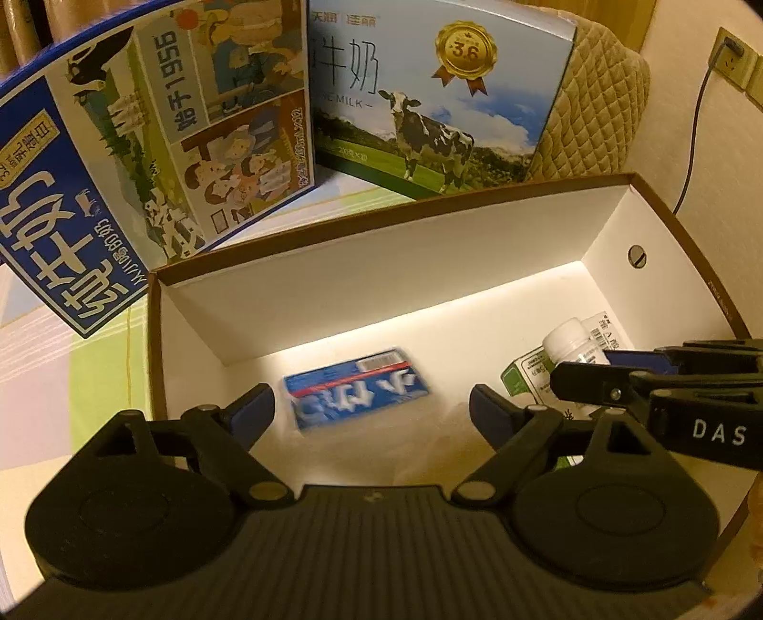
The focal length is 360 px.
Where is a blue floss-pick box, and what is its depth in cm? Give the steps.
Location: (355, 388)
Edge pixels: (291, 404), (416, 372)
Span in the image = √((416 − 291)² + (404 − 372)²) = 129 px
Actual span ≈ 7.8 cm
Depth = focal length × actual span / span in the image = 360 × 7.8 / 129 = 21.8 cm
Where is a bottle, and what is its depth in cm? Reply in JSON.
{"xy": [572, 341], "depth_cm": 16.1}
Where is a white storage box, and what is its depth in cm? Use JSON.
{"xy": [362, 281], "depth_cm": 21.2}
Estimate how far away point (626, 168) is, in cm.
56.1
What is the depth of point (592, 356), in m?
0.15
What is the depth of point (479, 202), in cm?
18.8
